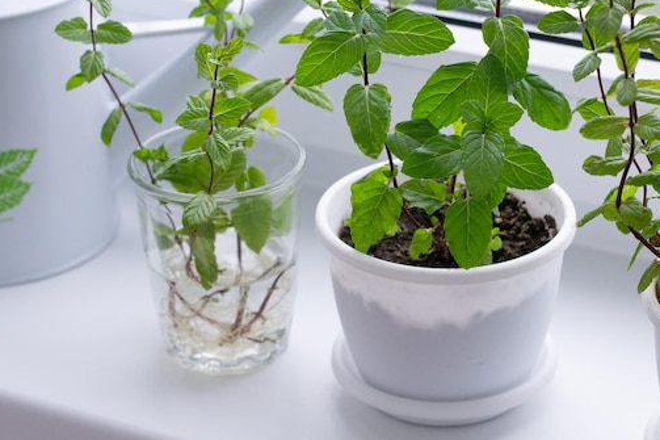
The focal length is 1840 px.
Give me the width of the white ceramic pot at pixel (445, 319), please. 0.108m.
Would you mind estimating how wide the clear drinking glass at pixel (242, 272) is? 0.073m.
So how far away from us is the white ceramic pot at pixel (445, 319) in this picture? 0.812m.
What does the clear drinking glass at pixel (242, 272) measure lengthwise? 0.119m.
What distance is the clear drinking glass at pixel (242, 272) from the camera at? 0.915m.
